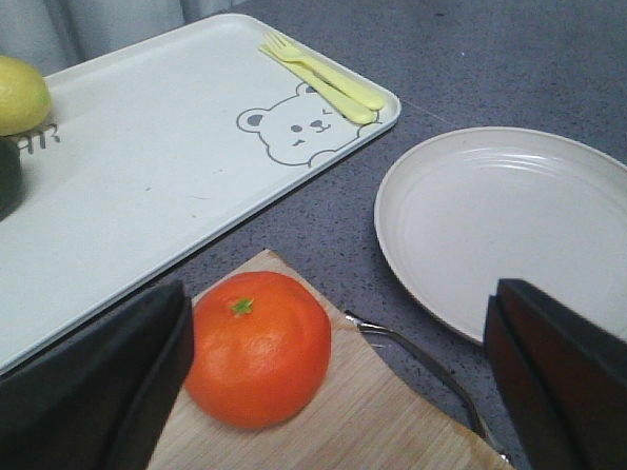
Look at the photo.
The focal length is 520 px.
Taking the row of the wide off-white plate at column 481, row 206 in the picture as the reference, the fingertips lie below it.
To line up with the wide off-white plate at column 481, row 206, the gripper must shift right.
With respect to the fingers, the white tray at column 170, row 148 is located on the left.
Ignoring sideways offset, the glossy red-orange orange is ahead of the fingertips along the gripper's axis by 8.6 centimetres.
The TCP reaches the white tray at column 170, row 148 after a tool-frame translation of 13.1 centimetres left, 4.0 centimetres down and 31.3 centimetres forward.
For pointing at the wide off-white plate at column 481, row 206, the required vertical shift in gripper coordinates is down.
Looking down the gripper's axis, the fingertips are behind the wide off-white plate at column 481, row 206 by 25.6 centimetres.
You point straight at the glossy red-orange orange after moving 3.2 centimetres left and 7.6 centimetres down.
